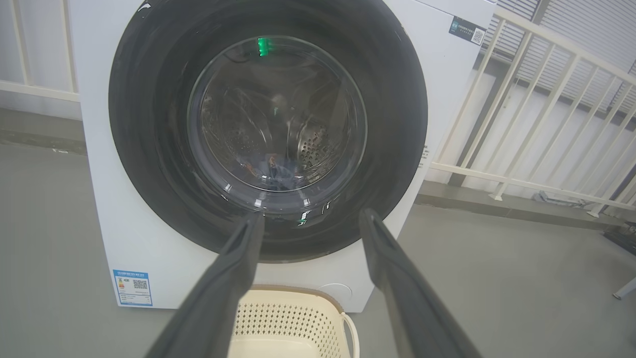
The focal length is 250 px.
Compare the depth of pixel column 184, row 251 and pixel column 512, row 83. Which is farther?
pixel column 512, row 83
Pixel column 165, row 63 or pixel column 506, row 21, farther from camera?
pixel column 506, row 21
Tell me the distance from the camera to pixel column 129, row 246.
18.1 inches
Pixel column 458, row 209 closer than pixel column 284, row 9?
nope
How far from pixel column 129, row 246 is pixel column 165, row 63?
13.8 inches
Judging from the image, how far is pixel column 458, row 209 from pixel column 512, row 83?
33.8 inches
